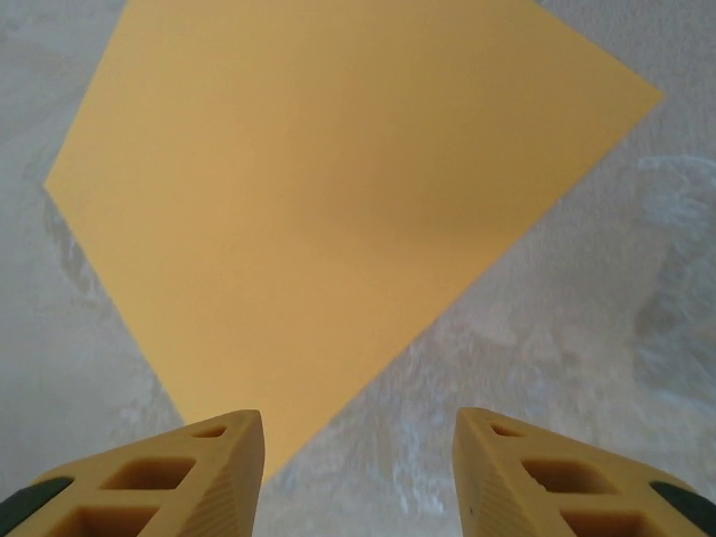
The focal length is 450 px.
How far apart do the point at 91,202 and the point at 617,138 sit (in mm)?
223

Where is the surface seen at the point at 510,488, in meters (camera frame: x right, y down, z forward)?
(0.021, 0.031, 0.063)

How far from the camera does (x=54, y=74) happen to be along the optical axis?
23.1cm

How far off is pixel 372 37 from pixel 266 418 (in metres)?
0.138

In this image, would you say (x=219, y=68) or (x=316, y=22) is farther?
(x=219, y=68)

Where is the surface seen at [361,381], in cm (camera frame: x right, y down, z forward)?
(0.1, 3.7, 14.8)

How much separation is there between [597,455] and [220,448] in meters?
0.061

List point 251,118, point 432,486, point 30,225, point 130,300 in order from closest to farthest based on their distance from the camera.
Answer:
point 432,486 < point 251,118 < point 130,300 < point 30,225

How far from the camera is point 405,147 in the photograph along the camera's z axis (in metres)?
0.136

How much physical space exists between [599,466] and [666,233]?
0.064 meters

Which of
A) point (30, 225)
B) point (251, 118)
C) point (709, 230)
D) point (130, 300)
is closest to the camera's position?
point (709, 230)

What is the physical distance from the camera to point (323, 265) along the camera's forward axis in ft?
0.503

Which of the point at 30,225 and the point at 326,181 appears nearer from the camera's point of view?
the point at 326,181

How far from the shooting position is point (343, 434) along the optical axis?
15.2 centimetres

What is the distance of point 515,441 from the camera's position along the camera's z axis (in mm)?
76

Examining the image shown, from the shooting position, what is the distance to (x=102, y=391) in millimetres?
222

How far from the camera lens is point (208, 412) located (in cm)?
18.5

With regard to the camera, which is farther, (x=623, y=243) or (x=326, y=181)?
(x=326, y=181)

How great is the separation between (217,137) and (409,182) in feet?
0.276

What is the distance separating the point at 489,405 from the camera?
0.418ft

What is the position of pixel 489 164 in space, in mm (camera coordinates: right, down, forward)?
(37, -29, 124)

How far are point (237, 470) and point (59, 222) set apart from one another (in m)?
0.217

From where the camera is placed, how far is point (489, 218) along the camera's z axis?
0.410 ft
